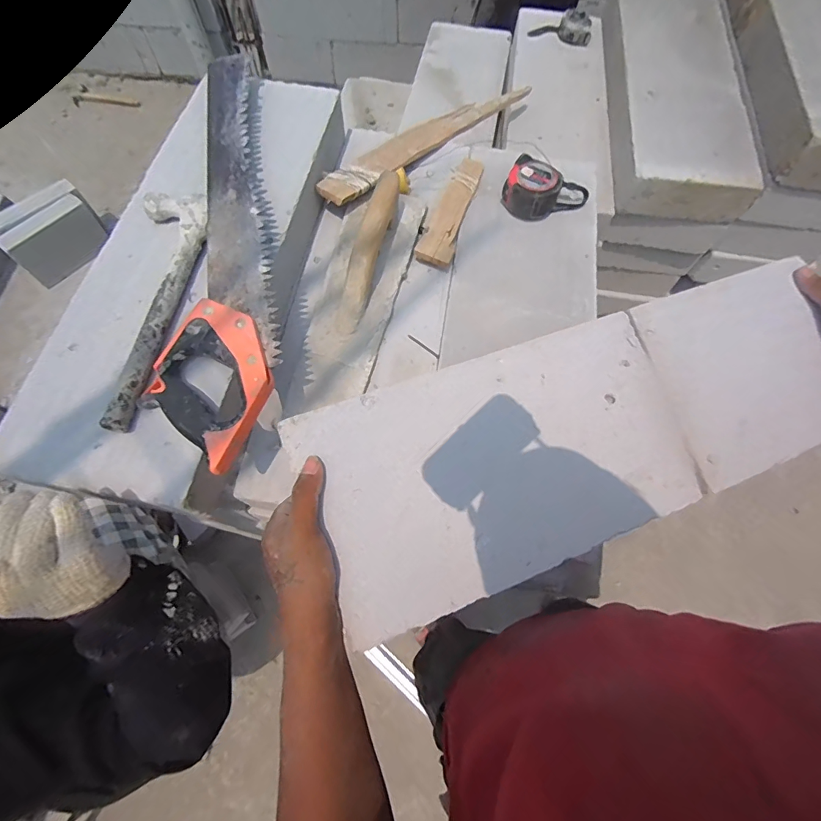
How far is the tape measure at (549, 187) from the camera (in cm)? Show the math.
Edges: (511, 167), (582, 207)
Actual size ≈ 11.6 cm
Size in pixels = √((582 - 511)² + (207 - 167)²) = 81 px
Focal length ≈ 430 px
Distance = focal length × actual size / size in pixels = 430 × 11.6 / 81 = 61.6 cm
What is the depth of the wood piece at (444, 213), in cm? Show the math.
Edges: (468, 157), (430, 266)
Actual size ≈ 16.1 cm
Size in pixels = √((468 - 430)² + (266 - 157)²) = 115 px
Distance = focal length × actual size / size in pixels = 430 × 16.1 / 115 = 60.2 cm
